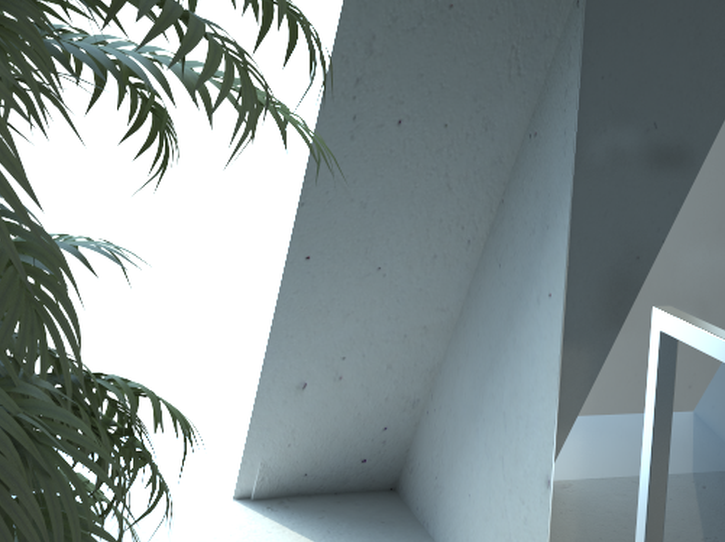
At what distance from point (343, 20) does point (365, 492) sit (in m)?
1.58

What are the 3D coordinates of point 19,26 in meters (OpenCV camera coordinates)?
(-0.27, -0.20, 1.02)

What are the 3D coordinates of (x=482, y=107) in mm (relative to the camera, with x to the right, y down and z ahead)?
(238, -324, 2523)

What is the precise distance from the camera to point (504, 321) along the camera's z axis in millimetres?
2719

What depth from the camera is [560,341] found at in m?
2.44

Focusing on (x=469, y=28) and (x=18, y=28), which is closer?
(x=18, y=28)

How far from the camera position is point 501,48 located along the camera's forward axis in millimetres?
2416

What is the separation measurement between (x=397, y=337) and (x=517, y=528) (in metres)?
0.57

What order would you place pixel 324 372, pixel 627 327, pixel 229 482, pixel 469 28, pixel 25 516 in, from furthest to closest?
pixel 229 482 > pixel 324 372 > pixel 469 28 > pixel 627 327 > pixel 25 516

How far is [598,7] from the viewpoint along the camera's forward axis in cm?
225

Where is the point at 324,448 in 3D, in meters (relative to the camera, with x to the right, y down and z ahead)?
(-0.09, 0.45, 3.31)

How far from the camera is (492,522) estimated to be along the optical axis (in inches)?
110

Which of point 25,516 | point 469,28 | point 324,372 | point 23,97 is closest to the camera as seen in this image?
point 25,516

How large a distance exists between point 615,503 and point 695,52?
791 millimetres

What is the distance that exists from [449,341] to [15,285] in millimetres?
2064

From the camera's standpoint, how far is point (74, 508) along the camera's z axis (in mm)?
996

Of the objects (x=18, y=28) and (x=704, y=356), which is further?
(x=704, y=356)

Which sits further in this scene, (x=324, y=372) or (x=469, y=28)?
(x=324, y=372)

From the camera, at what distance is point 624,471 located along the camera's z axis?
2184 mm

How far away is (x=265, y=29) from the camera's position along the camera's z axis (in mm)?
1286

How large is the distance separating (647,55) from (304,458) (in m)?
1.63

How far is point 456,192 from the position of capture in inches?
106

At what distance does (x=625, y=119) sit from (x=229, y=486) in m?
1.73
